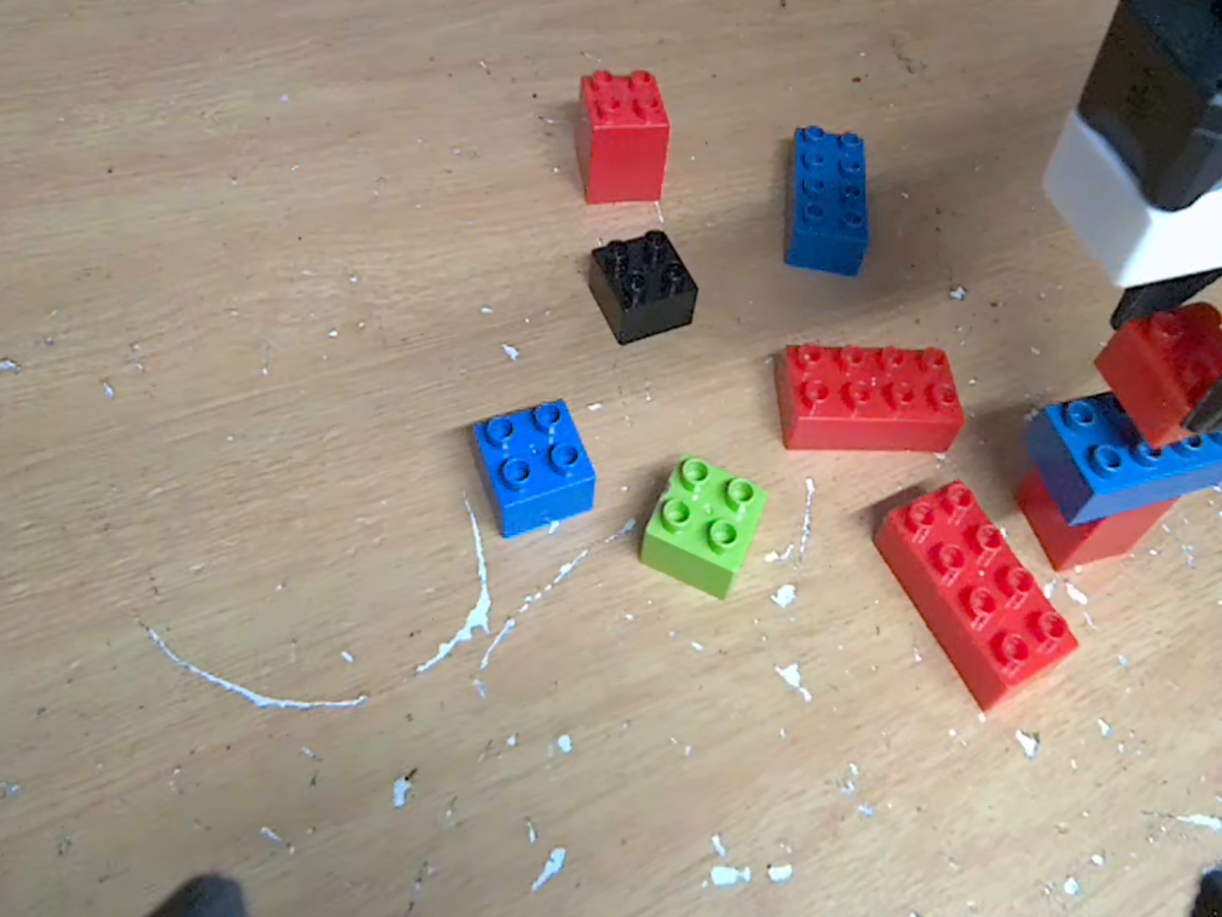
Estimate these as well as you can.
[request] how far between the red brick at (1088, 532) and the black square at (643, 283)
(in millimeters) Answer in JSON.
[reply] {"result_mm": 174}
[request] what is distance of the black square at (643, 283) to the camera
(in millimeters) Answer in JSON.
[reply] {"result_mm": 357}
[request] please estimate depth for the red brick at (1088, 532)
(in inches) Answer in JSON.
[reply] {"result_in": 12.6}
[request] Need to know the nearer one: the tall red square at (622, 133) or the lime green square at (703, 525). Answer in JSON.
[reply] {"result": "lime green square"}
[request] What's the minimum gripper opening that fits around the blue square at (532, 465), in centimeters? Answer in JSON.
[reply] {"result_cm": 3.3}
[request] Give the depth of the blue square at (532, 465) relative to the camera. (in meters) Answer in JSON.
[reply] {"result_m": 0.309}
